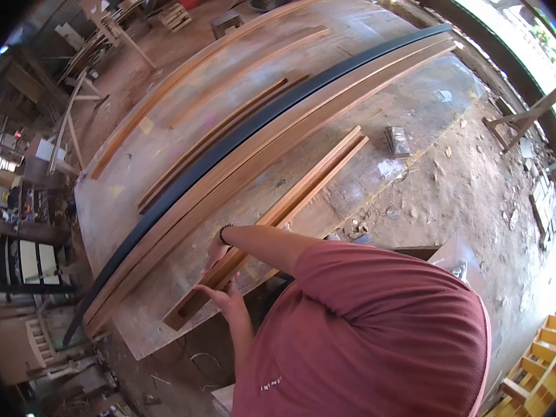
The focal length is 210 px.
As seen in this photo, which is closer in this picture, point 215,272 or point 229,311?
point 229,311

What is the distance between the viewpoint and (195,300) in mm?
568

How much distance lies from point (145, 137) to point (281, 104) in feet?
2.262

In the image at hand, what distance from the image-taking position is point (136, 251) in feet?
2.430

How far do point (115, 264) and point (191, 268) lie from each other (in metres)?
0.424

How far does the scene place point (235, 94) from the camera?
0.810 m

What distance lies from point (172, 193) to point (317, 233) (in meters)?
0.556

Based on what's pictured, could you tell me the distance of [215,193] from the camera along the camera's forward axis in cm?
72.8

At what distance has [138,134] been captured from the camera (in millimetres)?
888

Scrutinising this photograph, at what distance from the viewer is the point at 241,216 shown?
0.725 metres

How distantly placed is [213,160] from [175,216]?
25.0cm

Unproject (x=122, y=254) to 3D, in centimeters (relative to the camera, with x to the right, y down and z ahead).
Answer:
(-68.7, 19.6, 74.5)

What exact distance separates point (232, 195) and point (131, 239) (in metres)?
0.496

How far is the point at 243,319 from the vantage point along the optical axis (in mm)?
506

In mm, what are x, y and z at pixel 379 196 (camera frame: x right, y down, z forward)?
(726, -92, 1411)

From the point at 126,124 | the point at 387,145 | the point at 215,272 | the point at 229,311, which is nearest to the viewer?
the point at 229,311

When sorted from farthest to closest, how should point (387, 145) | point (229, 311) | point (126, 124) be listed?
point (126, 124) > point (387, 145) > point (229, 311)

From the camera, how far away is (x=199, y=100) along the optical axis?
0.849m

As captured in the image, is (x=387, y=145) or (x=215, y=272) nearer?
(x=215, y=272)

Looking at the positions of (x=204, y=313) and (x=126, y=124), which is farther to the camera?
(x=126, y=124)

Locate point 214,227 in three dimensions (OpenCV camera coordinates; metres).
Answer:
(-0.227, 0.066, 0.740)

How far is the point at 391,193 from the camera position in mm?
1393

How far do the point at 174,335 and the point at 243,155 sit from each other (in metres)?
0.768
